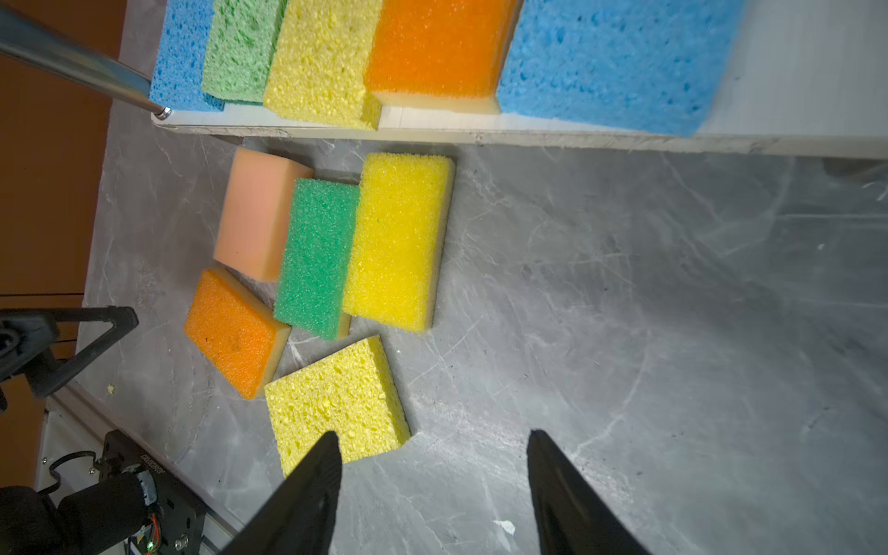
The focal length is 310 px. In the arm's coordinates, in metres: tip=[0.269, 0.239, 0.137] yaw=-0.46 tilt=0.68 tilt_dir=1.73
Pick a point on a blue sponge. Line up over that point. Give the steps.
Blue sponge: at (606, 62)
Going straight down, the gripper lands at: (509, 363)
Gap right in the image ~ 0.055 m
Gap up in the image ~ 0.127 m
Image right, in the arm's axes = (cos(yaw), sin(yaw)) = (cos(-0.46), sin(-0.46)) = (0.896, -0.444)
Image up, in the arm's axes = (-sin(yaw), cos(yaw)) = (0.444, 0.896)
Move = gap right * image right + gap up * image up = 0.055 * (0.896, -0.444) + 0.127 * (0.444, 0.896) = (0.106, 0.089) m
Goal = tip + move = (0.269, 0.239) + (0.106, 0.089) = (0.375, 0.328) m
Length of the move = sqrt(0.106**2 + 0.089**2) = 0.138 m
Lined up before moving (within 0.02 m)? 0.138 >= 0.02, so no
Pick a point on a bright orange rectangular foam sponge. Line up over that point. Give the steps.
Bright orange rectangular foam sponge: at (232, 328)
Going straight down, the gripper lands at: (509, 363)
Gap right in the image ~ -0.250 m
Gap up in the image ~ 0.013 m
Image right, in the arm's axes = (cos(yaw), sin(yaw)) = (cos(-0.46), sin(-0.46)) = (0.896, -0.444)
Image up, in the arm's axes = (-sin(yaw), cos(yaw)) = (0.444, 0.896)
Move = gap right * image right + gap up * image up = -0.250 * (0.896, -0.444) + 0.013 * (0.444, 0.896) = (-0.218, 0.123) m
Goal = tip + move = (0.269, 0.239) + (-0.218, 0.123) = (0.051, 0.362) m
Length of the move = sqrt((-0.218)**2 + 0.123**2) = 0.250 m
Lined up before moving (within 0.02 m)? 0.250 >= 0.02, so no
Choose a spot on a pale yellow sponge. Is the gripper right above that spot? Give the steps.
Pale yellow sponge: at (340, 396)
Going straight down, the gripper lands at: (509, 363)
Gap right in the image ~ -0.126 m
Gap up in the image ~ -0.030 m
Image right, in the arm's axes = (cos(yaw), sin(yaw)) = (cos(-0.46), sin(-0.46)) = (0.896, -0.444)
Image up, in the arm's axes = (-sin(yaw), cos(yaw)) = (0.444, 0.896)
Move = gap right * image right + gap up * image up = -0.126 * (0.896, -0.444) + (-0.030) * (0.444, 0.896) = (-0.126, 0.029) m
Goal = tip + move = (0.269, 0.239) + (-0.126, 0.029) = (0.143, 0.268) m
Length of the move = sqrt((-0.126)**2 + 0.029**2) = 0.129 m
Lined up (within 0.02 m)? 0.129 >= 0.02, so no
